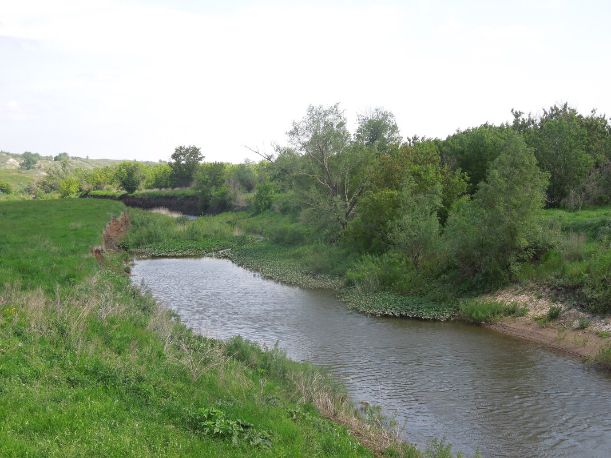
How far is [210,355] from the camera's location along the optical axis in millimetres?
10172

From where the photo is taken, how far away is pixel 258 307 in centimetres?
2039

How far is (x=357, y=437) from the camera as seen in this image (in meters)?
8.26

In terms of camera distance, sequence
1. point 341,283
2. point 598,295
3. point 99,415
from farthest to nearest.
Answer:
point 341,283
point 598,295
point 99,415

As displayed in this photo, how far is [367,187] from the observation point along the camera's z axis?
3031cm

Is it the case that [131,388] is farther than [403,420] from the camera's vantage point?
No

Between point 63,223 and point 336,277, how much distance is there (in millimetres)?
18971

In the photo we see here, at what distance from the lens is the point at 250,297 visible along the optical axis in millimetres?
22438

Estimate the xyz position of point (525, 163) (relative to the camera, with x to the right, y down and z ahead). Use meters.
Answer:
(8.83, -2.62, 18.11)

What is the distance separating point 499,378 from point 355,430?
19.2 ft

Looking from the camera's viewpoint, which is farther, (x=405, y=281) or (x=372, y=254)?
(x=372, y=254)

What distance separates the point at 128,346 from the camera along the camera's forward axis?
31.8 feet

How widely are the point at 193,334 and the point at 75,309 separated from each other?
3595 mm

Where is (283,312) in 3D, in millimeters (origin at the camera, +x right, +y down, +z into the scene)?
(-956, 3627, 19594)

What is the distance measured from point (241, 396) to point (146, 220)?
1637 inches

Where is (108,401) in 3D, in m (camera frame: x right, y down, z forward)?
(-3.01, 2.63, 6.90)

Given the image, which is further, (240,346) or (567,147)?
(567,147)

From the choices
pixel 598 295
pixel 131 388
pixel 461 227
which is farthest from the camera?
pixel 461 227

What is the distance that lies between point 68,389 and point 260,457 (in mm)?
3194

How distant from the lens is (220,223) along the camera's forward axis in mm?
48531

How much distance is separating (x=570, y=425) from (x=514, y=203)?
399 inches

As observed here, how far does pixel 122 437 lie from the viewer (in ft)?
19.2

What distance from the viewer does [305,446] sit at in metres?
7.01
